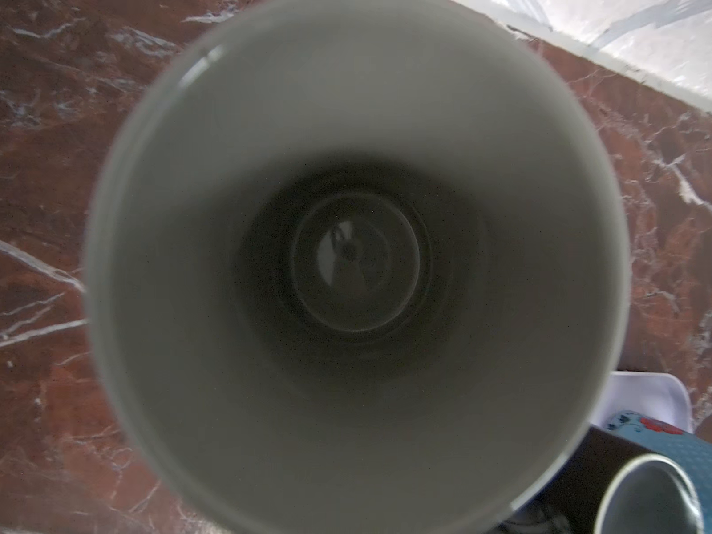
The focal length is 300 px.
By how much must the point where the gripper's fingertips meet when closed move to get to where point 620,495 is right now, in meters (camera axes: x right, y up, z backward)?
(0.123, -0.055, -0.043)

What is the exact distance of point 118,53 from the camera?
198 millimetres

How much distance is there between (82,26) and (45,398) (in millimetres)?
203

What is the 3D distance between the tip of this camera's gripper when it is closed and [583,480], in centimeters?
13.2

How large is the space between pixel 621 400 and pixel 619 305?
31.6cm

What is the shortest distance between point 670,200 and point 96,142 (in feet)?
1.67

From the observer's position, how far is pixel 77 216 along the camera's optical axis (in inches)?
7.39

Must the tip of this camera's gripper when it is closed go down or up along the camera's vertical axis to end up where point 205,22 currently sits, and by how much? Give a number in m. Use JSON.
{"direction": "up", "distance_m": 0.204}

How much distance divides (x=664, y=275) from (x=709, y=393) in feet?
0.43

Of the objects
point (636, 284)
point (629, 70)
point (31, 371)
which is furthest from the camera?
point (629, 70)

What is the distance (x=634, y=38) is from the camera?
298 mm

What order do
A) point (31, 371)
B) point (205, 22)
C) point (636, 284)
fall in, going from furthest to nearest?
point (636, 284)
point (205, 22)
point (31, 371)

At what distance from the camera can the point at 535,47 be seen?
0.889ft

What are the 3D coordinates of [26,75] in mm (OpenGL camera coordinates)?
(-187, 102, -188)

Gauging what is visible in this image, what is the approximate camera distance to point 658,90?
30.9 cm

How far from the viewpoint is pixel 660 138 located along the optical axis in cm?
30.1

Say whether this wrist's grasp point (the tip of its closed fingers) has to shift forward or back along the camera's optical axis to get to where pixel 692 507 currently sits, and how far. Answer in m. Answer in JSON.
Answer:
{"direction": "forward", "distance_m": 0.052}

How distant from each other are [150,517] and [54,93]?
0.776 ft

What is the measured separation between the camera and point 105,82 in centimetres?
19.6

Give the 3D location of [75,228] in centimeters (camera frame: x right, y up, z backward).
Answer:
(-16.0, 2.1, -18.7)

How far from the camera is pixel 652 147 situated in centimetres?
29.8

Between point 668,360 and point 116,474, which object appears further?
point 668,360

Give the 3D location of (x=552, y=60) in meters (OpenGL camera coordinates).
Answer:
(0.192, 0.189, -0.275)

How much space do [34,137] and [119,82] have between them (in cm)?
5.3

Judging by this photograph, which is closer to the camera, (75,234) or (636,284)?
(75,234)

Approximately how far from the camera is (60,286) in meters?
0.18

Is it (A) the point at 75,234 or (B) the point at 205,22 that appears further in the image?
(B) the point at 205,22
